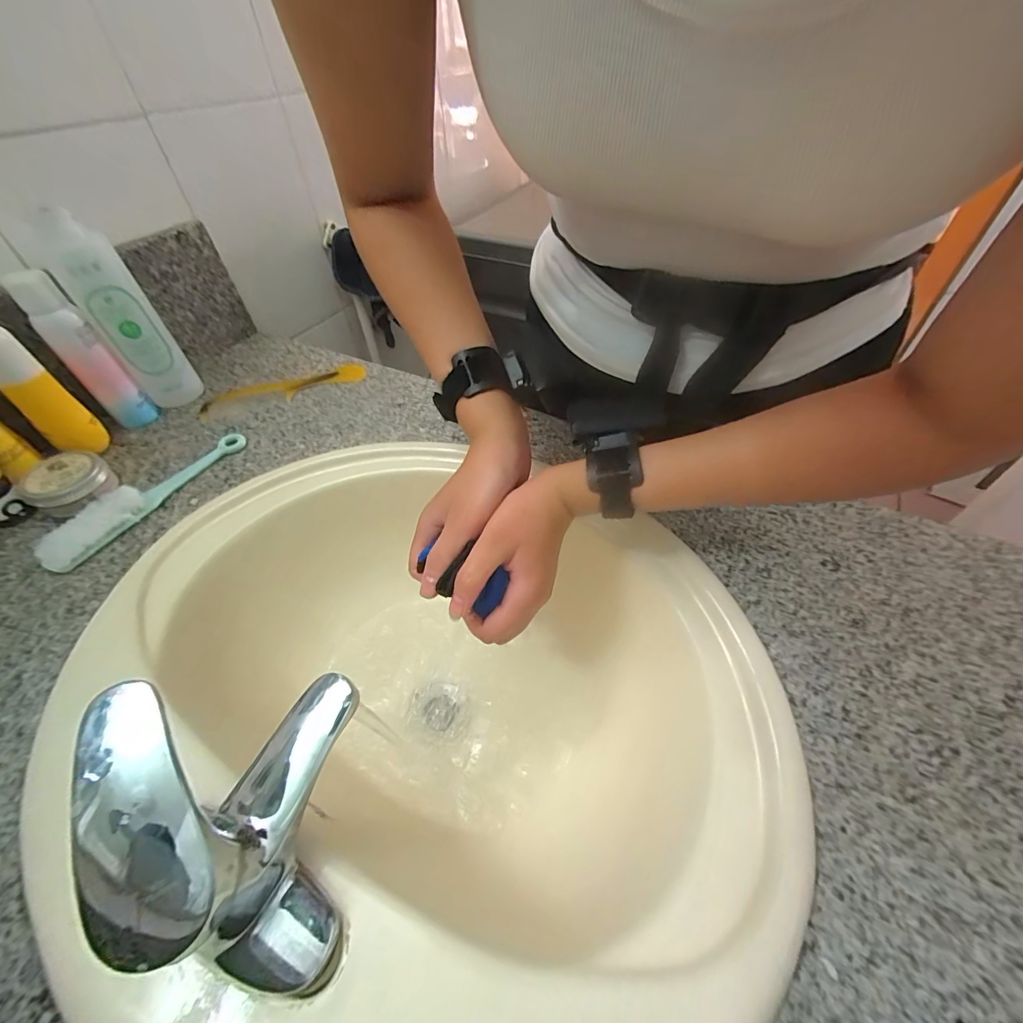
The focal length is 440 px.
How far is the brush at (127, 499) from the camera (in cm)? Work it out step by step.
Edge pixels: (42, 567), (231, 434)
True span across the view ≈ 24.1 cm
Span in pixels = √((231 - 42)² + (567 - 434)²) = 231 px
Distance = focal length · true span / span in pixels = 440 · 24.1 / 231 = 45.9 cm
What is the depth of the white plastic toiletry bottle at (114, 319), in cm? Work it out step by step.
Edge pixels: (43, 209), (194, 402)
True span across the view ≈ 28.2 cm
Span in pixels = √((194 - 43)² + (402 - 209)²) = 245 px
Distance = focal length · true span / span in pixels = 440 · 28.2 / 245 = 50.6 cm
